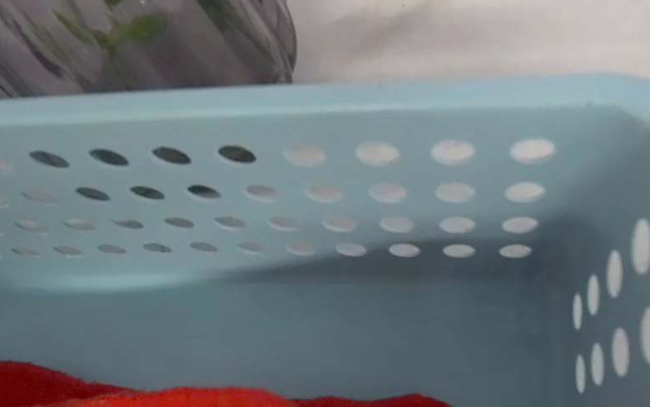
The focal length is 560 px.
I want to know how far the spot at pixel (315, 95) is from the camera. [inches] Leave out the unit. 4.3
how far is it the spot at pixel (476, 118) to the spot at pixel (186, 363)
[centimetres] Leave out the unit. 12.0
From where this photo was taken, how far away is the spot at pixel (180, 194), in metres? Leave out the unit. 0.139
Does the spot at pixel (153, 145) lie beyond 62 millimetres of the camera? Yep
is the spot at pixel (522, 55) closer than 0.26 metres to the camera Yep
